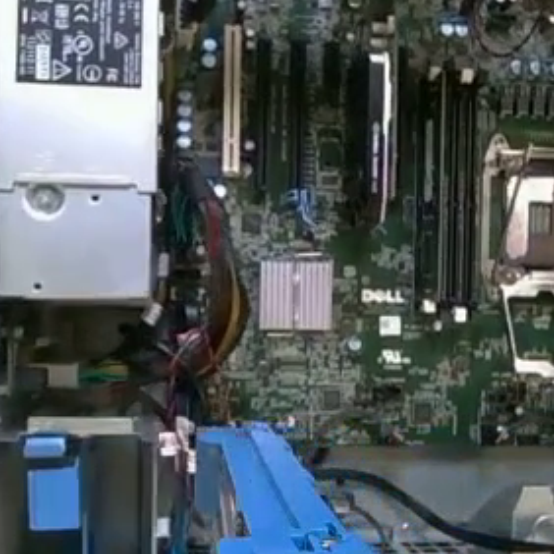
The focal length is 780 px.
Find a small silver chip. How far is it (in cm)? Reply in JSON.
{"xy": [295, 285], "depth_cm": 47.2}
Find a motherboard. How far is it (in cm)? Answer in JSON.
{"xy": [441, 175], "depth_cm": 47.9}
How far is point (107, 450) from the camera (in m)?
0.422
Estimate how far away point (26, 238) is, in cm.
31.8
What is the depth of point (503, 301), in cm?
48.1
